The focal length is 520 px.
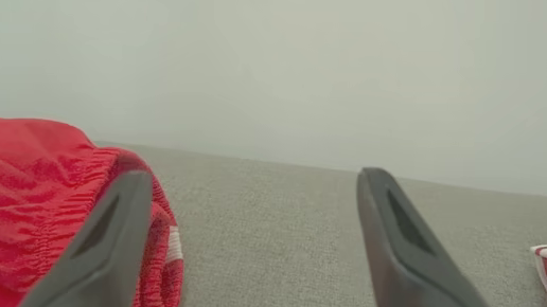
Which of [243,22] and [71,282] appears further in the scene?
[243,22]

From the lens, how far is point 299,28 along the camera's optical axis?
23.05 inches

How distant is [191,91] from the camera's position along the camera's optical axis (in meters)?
0.635

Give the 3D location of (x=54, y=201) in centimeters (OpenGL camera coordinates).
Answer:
(-9.7, -2.1, -22.8)

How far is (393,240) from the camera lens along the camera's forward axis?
91 mm

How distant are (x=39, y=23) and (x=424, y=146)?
1.603 feet

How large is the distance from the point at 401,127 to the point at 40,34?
17.85 inches

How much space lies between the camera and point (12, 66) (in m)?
0.668

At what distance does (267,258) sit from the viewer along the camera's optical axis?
0.331 m

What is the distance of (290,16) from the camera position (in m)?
0.583

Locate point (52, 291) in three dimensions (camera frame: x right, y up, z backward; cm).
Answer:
(-3.5, -2.2, -8.0)

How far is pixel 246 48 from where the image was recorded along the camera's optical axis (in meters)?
0.604

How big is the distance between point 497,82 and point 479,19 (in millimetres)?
71

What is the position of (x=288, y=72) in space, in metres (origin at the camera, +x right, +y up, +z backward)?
(0.018, 0.094, -0.605)

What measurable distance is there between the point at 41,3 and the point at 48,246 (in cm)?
51.0

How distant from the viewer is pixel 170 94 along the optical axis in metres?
0.641

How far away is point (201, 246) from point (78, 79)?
40.3 centimetres

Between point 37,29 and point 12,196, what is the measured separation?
0.490m

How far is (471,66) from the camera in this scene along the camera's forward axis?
566 mm
